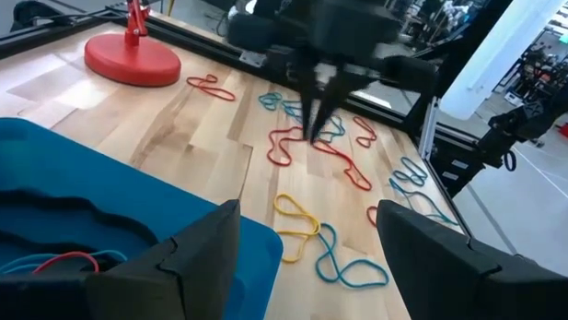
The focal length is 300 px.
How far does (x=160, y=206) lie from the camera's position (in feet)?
0.848

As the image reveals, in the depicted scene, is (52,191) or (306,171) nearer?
(52,191)

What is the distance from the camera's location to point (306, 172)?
483 millimetres

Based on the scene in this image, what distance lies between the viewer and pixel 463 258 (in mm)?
64

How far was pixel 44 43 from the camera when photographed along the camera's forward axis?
475 millimetres

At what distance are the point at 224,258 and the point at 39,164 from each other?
26.5cm

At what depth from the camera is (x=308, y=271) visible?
0.328 m

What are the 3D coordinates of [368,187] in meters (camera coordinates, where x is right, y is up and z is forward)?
(0.146, -0.048, 0.516)

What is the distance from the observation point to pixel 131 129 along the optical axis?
406 millimetres

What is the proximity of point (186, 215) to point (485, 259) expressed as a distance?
0.233 meters

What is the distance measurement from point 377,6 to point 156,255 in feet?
0.771

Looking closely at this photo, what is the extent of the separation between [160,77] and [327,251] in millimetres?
401

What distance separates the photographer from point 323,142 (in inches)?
23.15

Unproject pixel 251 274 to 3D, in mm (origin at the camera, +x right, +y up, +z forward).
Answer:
(-29, -104, 271)

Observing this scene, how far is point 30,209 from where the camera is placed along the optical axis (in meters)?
0.255

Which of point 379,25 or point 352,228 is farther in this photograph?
point 352,228

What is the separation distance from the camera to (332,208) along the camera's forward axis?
1.425ft

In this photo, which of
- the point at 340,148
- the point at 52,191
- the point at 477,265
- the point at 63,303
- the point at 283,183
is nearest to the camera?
the point at 63,303

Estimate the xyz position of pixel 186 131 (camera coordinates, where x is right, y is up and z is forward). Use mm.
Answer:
(-148, 43, 452)

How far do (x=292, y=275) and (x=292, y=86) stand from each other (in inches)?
20.66

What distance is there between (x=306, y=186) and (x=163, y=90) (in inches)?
11.67

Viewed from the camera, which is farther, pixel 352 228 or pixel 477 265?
pixel 352 228

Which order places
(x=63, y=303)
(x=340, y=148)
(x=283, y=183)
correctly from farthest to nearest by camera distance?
(x=340, y=148) → (x=283, y=183) → (x=63, y=303)
